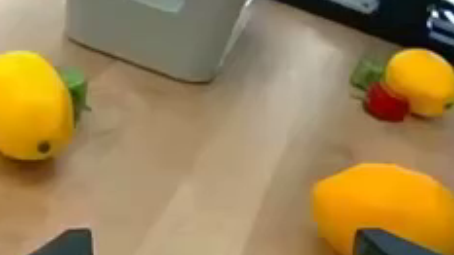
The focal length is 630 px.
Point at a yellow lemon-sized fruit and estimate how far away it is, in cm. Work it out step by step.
Pixel: (20, 96)
Edges: (10, 53), (36, 159)
Span in pixels = √((36 - 10)² + (159 - 53)²) = 109 px
Real span ≈ 6.0 cm
Distance from the camera = focal length · real span / span in pixels = 630 · 6.0 / 109 = 34.7 cm
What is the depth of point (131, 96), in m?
0.439
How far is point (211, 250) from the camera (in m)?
0.322
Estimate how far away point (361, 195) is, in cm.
31.8
